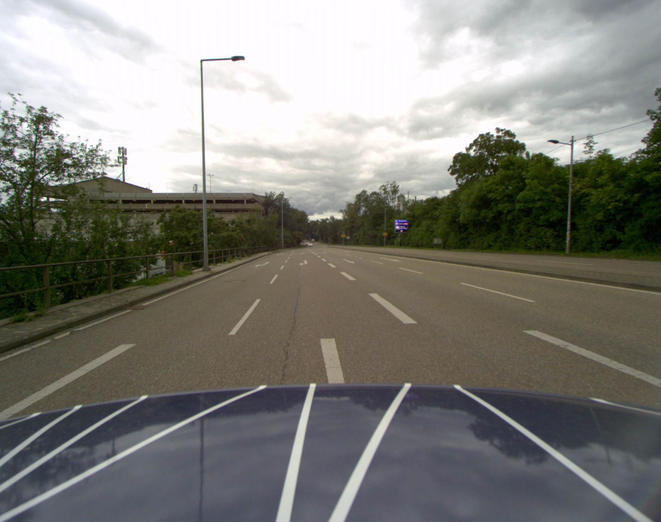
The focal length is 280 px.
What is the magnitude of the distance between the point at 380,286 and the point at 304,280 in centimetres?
350

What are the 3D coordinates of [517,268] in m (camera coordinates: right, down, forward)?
(8.61, 0.29, 13.58)

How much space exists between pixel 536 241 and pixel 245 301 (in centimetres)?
2413

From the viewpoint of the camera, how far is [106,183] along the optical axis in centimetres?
660

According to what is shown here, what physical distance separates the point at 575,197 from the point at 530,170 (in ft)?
11.5

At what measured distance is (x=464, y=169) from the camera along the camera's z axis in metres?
31.1

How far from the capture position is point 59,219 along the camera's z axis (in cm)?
886

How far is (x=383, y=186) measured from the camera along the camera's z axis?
2592 inches

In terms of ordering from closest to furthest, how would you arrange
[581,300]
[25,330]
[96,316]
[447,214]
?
1. [25,330]
2. [96,316]
3. [581,300]
4. [447,214]

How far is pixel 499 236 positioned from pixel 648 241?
1111cm

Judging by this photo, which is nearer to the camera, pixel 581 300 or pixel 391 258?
pixel 581 300

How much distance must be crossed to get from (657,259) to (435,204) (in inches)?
1178

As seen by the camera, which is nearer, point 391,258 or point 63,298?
point 63,298

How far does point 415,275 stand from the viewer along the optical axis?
13324 millimetres

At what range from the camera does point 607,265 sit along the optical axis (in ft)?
48.0

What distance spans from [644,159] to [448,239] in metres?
20.1

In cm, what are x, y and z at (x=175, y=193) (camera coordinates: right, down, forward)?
(-4026, -1742, 6959)

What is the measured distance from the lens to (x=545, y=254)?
21818mm

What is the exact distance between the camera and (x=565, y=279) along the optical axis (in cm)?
1014

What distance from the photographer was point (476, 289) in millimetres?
9223

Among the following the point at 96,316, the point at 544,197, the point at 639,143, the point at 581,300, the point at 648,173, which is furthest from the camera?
the point at 544,197

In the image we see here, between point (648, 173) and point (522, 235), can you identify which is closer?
point (648, 173)

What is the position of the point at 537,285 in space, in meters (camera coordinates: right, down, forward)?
(6.76, 0.79, 9.75)
